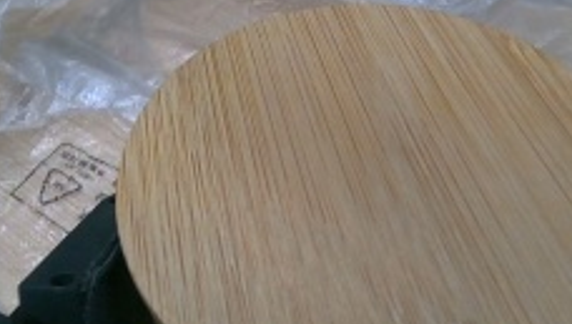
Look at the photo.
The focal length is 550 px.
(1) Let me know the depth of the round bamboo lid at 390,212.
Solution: 5.5 centimeters or so.
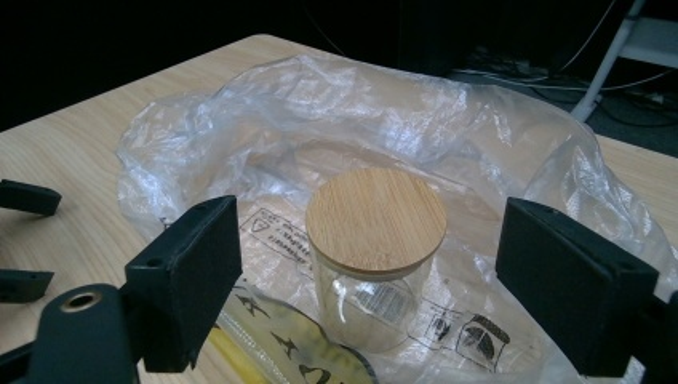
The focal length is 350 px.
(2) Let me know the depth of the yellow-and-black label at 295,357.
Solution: 16.8 centimeters or so.
